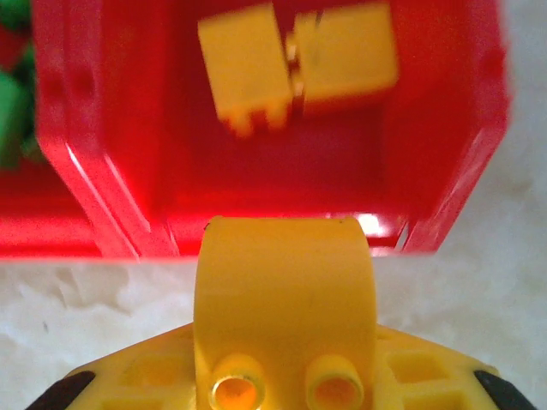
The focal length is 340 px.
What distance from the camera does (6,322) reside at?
176 millimetres

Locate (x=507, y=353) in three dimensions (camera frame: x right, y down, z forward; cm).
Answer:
(11.4, 7.3, 16.2)

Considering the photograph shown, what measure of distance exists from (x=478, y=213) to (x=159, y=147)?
0.152 meters

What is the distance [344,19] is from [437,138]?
0.209 ft

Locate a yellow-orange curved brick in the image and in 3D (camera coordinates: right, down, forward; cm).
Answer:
(282, 292), at (0.2, 1.5, 5.8)

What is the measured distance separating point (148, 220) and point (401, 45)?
117mm

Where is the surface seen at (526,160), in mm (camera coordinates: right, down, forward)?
(124, -22, 164)

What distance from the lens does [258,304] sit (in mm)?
58

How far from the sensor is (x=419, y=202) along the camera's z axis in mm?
123

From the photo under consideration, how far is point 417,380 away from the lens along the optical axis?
0.062 metres

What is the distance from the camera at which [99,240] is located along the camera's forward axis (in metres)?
0.131

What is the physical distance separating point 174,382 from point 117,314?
130mm

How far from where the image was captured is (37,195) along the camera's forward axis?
0.171m

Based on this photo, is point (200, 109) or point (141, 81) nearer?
point (141, 81)

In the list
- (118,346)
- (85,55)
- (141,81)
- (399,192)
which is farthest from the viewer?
(118,346)

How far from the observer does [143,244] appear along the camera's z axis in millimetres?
131

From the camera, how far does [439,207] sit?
113mm

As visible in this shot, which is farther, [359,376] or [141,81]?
[141,81]
